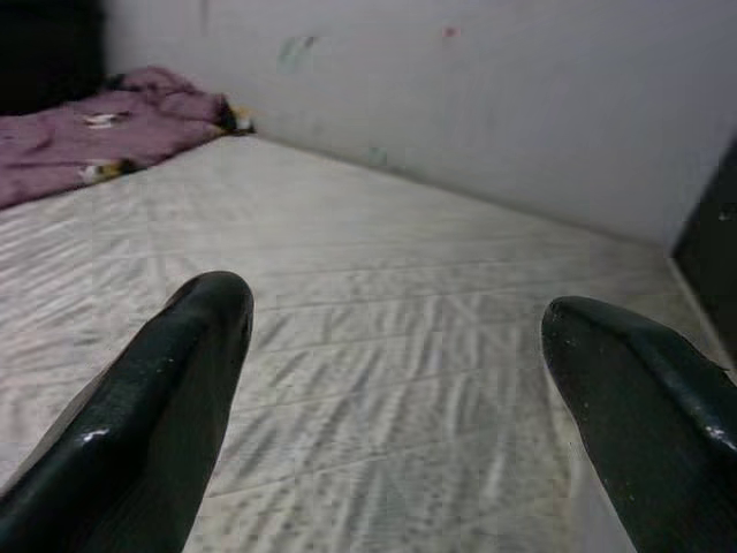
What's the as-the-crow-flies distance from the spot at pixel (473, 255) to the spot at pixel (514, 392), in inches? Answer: 15.7 inches
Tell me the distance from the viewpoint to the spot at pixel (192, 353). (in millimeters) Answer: 70 millimeters
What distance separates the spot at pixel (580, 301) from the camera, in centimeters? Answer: 9.7 centimeters
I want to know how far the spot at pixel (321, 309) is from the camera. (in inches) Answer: 29.7 inches
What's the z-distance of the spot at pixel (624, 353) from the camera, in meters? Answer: 0.075 meters
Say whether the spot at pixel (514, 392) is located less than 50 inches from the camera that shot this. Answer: yes
